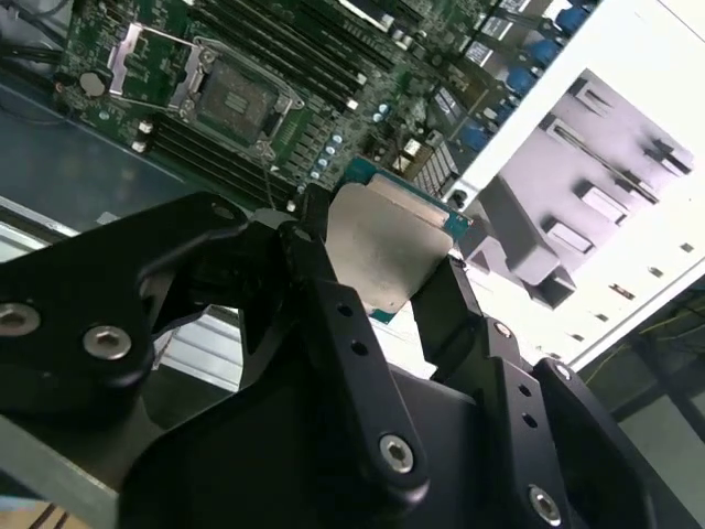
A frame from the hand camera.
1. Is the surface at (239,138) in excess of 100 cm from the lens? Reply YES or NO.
NO
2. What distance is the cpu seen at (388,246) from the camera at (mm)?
144
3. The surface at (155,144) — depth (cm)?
40.6
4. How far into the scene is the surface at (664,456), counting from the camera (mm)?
1692
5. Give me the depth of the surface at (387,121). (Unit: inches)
15.5
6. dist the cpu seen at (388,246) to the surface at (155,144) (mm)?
344
